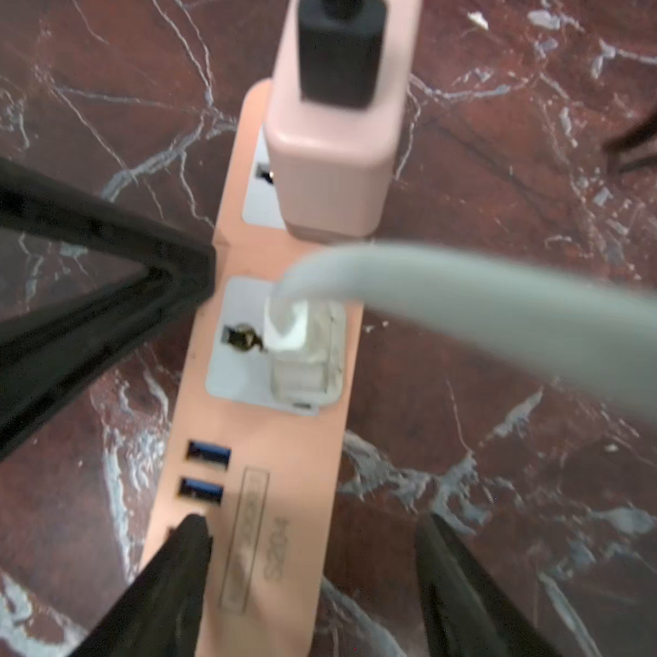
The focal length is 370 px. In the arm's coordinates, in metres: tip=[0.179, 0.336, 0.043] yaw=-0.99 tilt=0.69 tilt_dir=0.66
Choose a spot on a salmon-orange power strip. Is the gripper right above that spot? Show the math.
Salmon-orange power strip: at (277, 455)
Going straight down, the gripper lands at: (313, 530)
Offset right in the image ~ -0.010 m
Offset up in the image ~ 0.017 m
Image right, in the arm's axes = (cos(yaw), sin(yaw)) = (cos(-0.99), sin(-0.99)) = (0.549, -0.836)
Image up, in the arm's axes = (-sin(yaw), cos(yaw)) = (0.836, 0.549)
Move = offset right * image right + offset up * image up = -0.010 * (0.549, -0.836) + 0.017 * (0.836, 0.549) = (0.009, 0.018) m
Goal = tip + move = (0.179, 0.336) + (0.009, 0.018) = (0.188, 0.354) m
Length of the move = sqrt(0.009**2 + 0.018**2) = 0.02012 m
Lined up (within 0.02 m)? 0.02012 >= 0.02, so no
